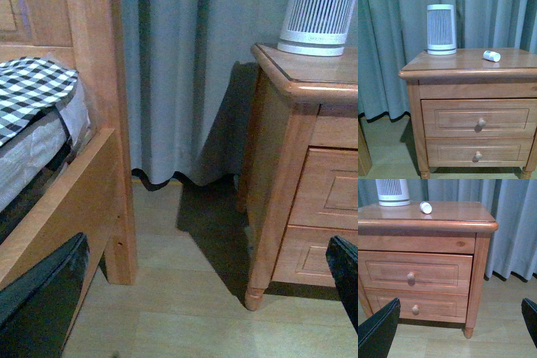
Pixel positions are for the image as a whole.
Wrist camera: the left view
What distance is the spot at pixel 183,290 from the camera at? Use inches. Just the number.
26.8
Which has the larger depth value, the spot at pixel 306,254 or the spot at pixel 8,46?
spot at pixel 306,254
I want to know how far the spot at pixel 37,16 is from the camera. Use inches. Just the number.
16.5
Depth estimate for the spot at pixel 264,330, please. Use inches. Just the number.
23.5
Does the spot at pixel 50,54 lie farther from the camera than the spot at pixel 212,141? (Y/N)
N
